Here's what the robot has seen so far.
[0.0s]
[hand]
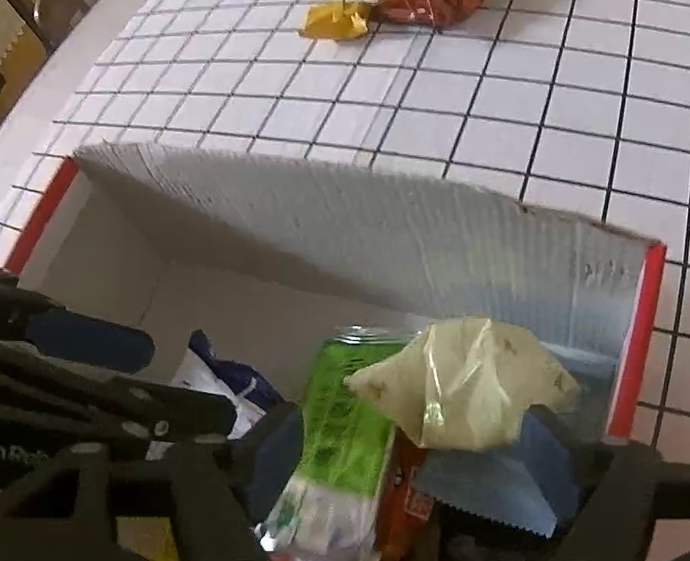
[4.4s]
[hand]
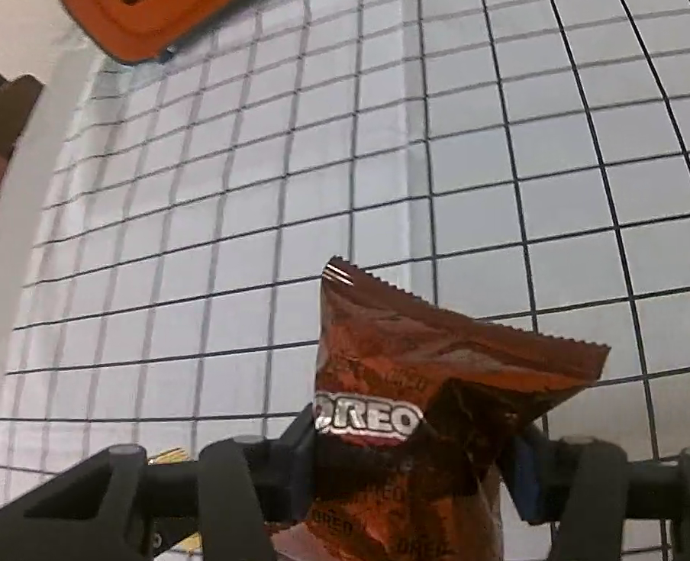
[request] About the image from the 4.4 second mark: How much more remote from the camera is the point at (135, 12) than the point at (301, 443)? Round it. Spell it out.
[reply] thirty-two centimetres
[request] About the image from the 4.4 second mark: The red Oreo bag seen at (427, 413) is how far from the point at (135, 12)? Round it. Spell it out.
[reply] forty-six centimetres
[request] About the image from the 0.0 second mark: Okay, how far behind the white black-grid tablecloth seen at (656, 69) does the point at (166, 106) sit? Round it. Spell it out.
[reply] thirteen centimetres
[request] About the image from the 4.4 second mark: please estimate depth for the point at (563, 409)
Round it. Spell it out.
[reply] twenty-three centimetres
